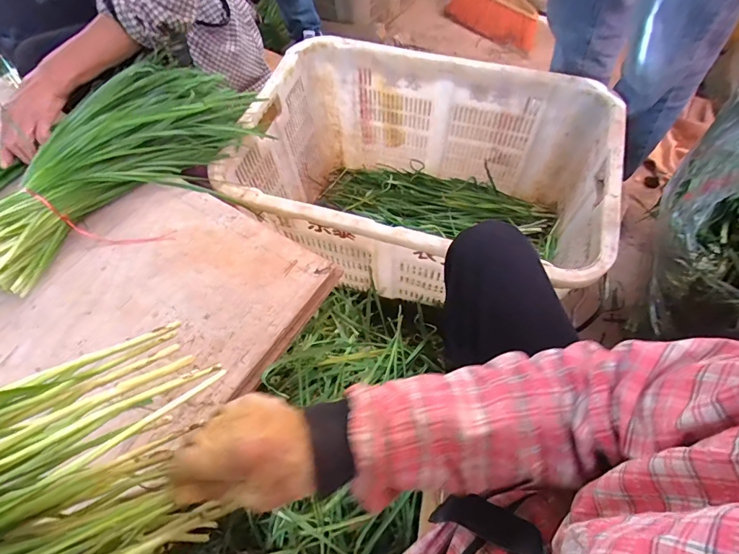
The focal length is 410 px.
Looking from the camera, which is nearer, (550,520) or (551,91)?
(550,520)

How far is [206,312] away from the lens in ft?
1.752

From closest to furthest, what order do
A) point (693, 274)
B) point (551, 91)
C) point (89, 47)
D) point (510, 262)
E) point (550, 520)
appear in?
point (550, 520) → point (510, 262) → point (693, 274) → point (89, 47) → point (551, 91)

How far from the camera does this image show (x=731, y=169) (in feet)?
1.859

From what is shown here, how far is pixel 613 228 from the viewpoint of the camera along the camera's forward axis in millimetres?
617

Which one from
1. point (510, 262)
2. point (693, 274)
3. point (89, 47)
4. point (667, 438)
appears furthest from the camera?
point (89, 47)

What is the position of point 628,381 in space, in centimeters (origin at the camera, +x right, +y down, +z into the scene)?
(18.1, 7.3, 28.9)

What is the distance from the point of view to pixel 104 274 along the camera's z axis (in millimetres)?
570

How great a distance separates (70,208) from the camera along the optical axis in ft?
1.882

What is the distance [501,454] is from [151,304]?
0.459 metres

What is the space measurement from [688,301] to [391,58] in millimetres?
694

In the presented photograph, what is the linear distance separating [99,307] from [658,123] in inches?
40.96

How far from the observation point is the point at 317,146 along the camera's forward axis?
3.535 ft

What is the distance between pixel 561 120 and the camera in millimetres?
831

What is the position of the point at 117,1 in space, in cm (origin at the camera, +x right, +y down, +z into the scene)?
(-38.7, -42.3, 63.4)

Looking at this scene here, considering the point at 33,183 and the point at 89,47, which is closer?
the point at 33,183

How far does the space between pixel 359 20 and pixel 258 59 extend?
0.592 m

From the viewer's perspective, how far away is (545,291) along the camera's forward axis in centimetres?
50.1

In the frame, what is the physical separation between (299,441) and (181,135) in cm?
54.4

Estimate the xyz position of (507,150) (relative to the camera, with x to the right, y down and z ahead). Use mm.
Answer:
(320, -294, 959)

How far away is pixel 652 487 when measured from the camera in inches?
9.83

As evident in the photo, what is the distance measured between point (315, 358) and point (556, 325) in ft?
1.133

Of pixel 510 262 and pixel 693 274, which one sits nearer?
pixel 510 262
